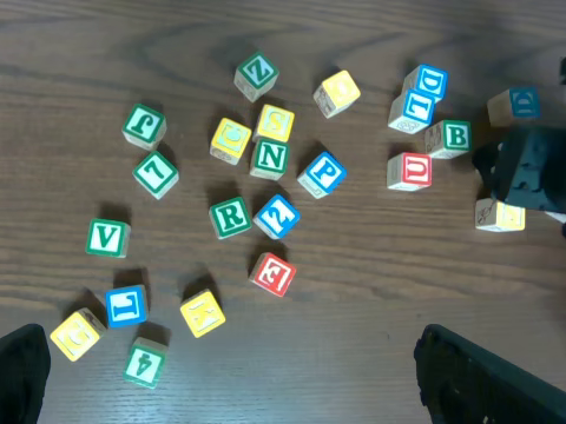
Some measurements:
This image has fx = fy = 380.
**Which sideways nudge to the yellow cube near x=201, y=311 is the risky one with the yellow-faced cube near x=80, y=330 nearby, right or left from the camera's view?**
Left

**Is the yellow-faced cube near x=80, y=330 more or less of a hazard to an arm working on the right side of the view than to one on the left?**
Less

